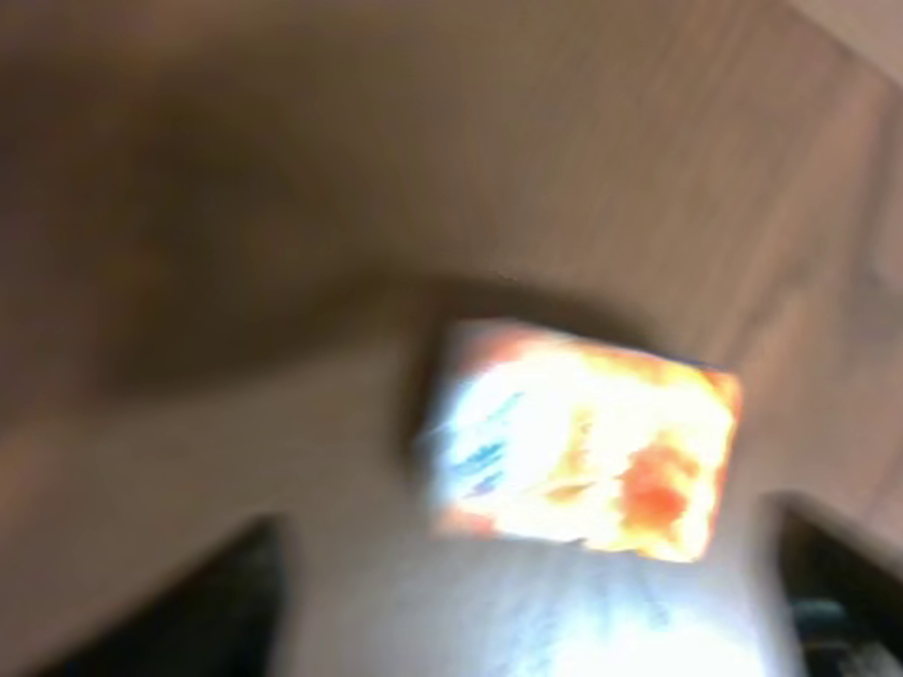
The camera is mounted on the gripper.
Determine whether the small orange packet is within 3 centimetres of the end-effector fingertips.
Nope.
